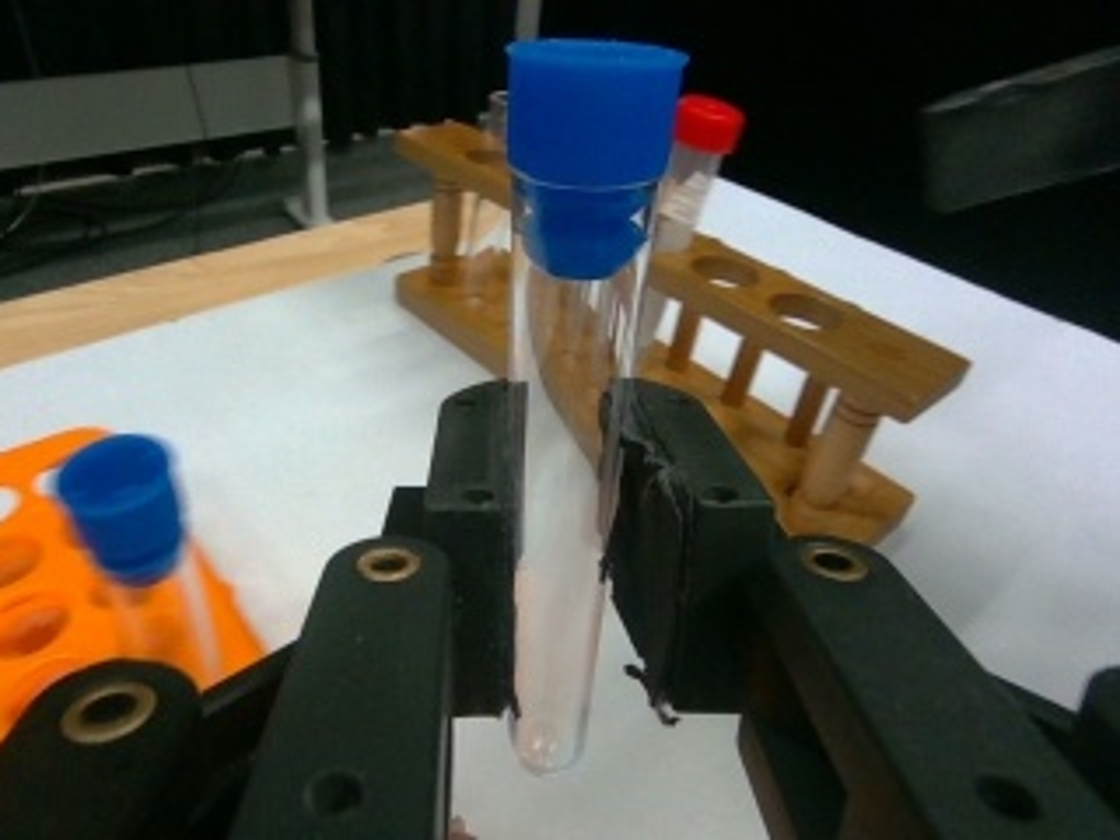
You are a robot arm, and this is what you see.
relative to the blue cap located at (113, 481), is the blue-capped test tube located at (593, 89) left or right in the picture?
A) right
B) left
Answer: A) right
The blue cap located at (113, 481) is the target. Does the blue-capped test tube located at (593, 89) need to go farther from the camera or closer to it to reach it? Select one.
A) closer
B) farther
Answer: B) farther
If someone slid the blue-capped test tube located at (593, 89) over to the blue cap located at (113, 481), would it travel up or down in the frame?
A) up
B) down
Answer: B) down
